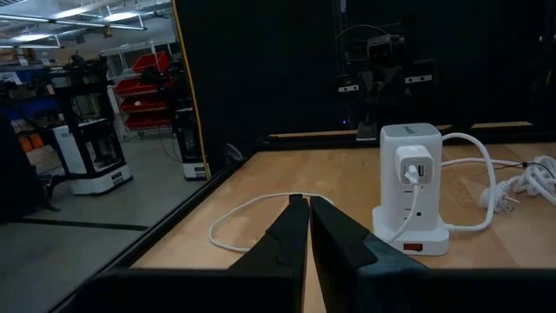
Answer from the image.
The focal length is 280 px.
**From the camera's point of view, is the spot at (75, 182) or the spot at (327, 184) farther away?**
The spot at (75, 182)

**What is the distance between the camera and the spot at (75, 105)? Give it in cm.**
259.7cm

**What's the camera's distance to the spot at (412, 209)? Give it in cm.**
29.1cm

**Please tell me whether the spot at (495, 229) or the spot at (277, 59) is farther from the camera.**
The spot at (277, 59)

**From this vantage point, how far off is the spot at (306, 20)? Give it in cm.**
117.1cm

